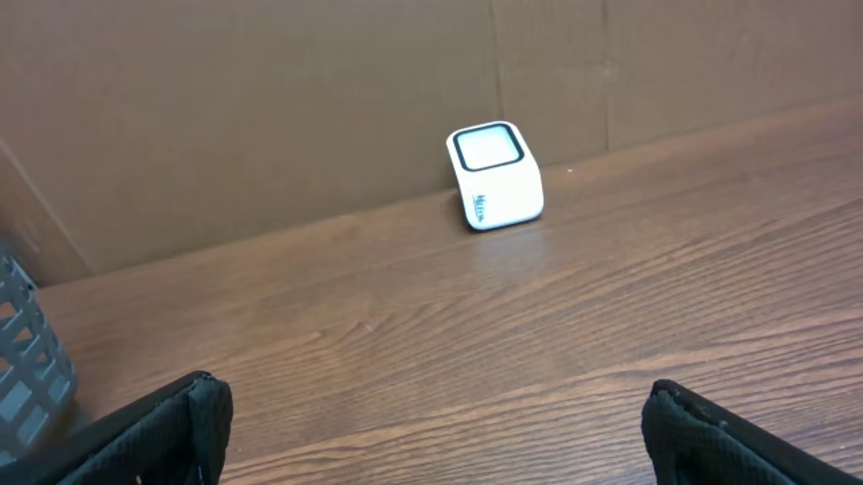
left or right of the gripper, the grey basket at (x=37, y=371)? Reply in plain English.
In the photo, the grey basket is found to the left of the gripper.

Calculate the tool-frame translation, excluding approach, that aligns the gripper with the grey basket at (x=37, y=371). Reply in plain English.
To line the gripper up with the grey basket at (x=37, y=371) in its own frame, it should move 10.9 inches to the left and 5.6 inches down.

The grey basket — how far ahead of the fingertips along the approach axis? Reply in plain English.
Along the gripper's pointing direction, the grey basket lies ahead of the fingertips by 6.4 inches.

